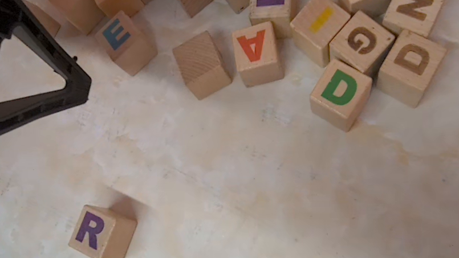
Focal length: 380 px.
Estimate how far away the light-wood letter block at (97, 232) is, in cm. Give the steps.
Real size ≈ 3.9 cm
Opposite edges: (76, 223), (128, 245)
Apparent size = sqrt((128 - 76)^2 + (245 - 223)^2) = 56 px
Depth = focal length * real size / apparent size = 380 * 3.9 / 56 = 26.5 cm
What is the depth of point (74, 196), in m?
0.309
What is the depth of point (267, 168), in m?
0.277
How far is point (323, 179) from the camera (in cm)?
26.6
